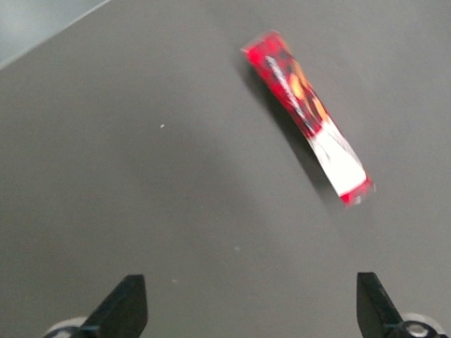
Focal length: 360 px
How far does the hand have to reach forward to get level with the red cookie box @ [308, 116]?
244 millimeters more.
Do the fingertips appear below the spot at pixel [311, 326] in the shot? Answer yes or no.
No.
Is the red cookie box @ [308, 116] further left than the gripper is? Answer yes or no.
No
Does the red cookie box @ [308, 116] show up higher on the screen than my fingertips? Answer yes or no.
Yes.
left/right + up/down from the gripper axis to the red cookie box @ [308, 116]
It's 50 millimeters to the right and 61 millimeters up in the gripper's frame.
